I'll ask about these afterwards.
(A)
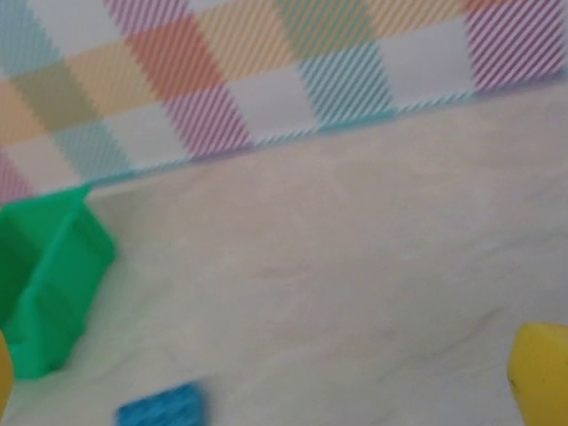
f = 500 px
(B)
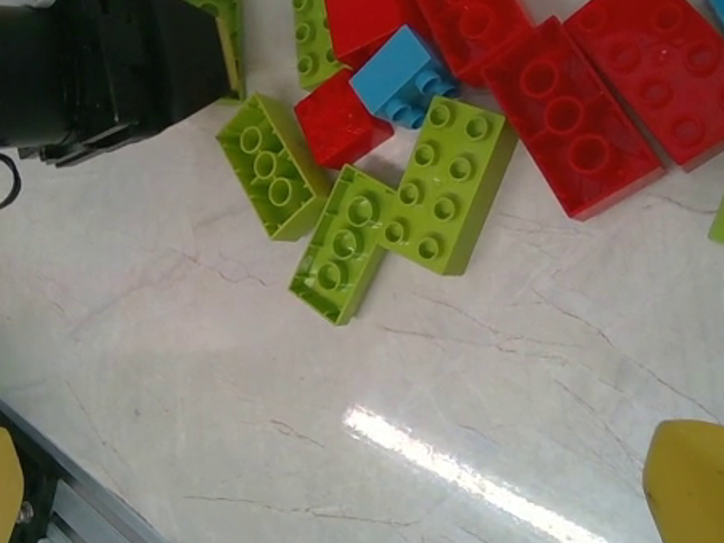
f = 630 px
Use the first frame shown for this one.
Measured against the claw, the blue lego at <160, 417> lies left.
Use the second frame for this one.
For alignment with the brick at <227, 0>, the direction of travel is left.
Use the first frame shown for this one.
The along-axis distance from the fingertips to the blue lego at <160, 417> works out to 0.161 m.
